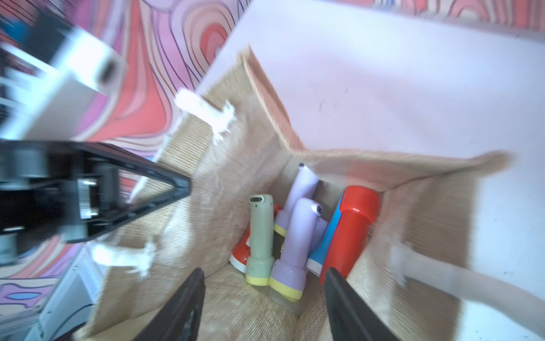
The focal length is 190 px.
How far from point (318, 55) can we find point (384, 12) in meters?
0.144

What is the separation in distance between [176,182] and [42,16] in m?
0.131

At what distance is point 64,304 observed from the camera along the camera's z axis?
0.471 m

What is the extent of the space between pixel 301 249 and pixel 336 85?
0.294 m

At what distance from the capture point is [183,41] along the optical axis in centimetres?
46.5

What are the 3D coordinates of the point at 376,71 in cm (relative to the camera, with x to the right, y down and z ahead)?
(20.8, -17.2, 35.6)

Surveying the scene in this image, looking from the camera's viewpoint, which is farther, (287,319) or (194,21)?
(194,21)

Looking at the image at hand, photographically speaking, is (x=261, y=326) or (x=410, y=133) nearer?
(x=261, y=326)

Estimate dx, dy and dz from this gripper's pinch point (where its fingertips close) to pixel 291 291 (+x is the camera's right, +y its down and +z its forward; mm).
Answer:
(32, 89, 140)

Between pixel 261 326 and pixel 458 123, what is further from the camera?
pixel 458 123

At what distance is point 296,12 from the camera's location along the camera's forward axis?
0.453 metres

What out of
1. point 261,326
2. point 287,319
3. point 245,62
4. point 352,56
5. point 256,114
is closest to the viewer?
point 245,62

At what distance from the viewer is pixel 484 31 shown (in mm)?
315

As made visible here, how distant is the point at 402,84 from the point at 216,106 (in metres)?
0.346

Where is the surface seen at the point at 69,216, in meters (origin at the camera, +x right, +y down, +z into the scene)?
(-0.141, 0.031, 0.137)

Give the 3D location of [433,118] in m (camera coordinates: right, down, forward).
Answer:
(0.270, -0.077, 0.306)

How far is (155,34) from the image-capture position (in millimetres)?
413

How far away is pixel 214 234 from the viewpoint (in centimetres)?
24.7

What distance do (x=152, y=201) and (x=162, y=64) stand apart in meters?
0.420

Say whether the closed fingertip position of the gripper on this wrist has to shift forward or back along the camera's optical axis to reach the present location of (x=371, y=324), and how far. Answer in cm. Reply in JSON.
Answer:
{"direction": "back", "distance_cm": 3.4}

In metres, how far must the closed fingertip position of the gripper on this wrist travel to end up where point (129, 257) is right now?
0.125

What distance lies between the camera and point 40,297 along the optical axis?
495 millimetres

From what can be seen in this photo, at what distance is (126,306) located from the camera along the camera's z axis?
0.160m

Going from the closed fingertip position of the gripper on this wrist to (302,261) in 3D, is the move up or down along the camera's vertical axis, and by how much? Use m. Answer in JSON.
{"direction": "down", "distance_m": 0.060}

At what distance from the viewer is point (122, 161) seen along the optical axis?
0.147m

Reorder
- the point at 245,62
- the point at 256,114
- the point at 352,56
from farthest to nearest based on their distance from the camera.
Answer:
the point at 352,56
the point at 256,114
the point at 245,62

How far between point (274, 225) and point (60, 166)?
0.246m
